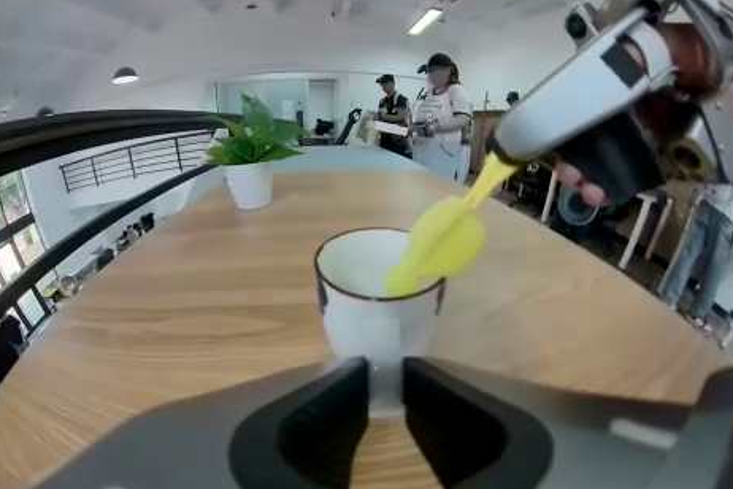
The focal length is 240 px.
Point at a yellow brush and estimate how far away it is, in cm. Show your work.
Location: (446, 238)
Endpoints: (429, 207), (477, 255)
Size in pixels = √((477 - 429)² + (255 - 207)²) = 68 px
Physical size ≈ 3.3 cm
Depth = focal length · physical size / size in pixels = 240 · 3.3 / 68 = 11.6 cm
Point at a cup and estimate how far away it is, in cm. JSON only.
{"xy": [376, 326], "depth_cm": 11.8}
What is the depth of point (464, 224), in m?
0.110
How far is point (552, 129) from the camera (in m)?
0.088
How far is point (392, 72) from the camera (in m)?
4.843
